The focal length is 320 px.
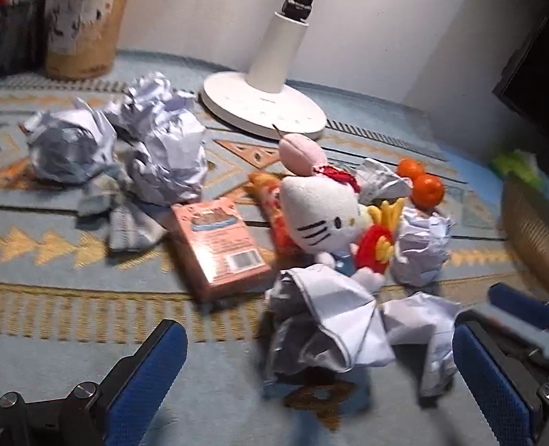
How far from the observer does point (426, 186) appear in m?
0.33

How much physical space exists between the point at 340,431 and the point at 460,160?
59.1 cm

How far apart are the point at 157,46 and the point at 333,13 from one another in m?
0.26

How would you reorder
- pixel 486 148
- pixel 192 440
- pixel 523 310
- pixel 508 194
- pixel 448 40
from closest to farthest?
pixel 192 440 < pixel 523 310 < pixel 508 194 < pixel 448 40 < pixel 486 148

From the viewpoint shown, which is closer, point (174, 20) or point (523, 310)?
point (523, 310)

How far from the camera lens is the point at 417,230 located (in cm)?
23.0

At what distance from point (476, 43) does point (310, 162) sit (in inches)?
19.57

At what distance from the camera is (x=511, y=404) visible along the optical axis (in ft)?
0.18

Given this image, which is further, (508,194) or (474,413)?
(508,194)

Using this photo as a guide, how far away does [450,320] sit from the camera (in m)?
0.19

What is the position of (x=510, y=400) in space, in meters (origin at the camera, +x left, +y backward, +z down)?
(-0.060, -0.056, 0.047)

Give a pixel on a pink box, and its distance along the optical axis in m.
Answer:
[219,247], 0.178 m

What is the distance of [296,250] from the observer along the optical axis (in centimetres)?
21.1

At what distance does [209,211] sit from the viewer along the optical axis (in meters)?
0.19

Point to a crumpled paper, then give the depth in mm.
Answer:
(326, 326), 128 mm

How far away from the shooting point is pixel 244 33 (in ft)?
1.29

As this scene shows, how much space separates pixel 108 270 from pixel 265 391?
0.11m

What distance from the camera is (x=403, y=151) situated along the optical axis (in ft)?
1.50

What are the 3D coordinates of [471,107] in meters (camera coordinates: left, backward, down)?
(-0.408, -0.550, -0.250)
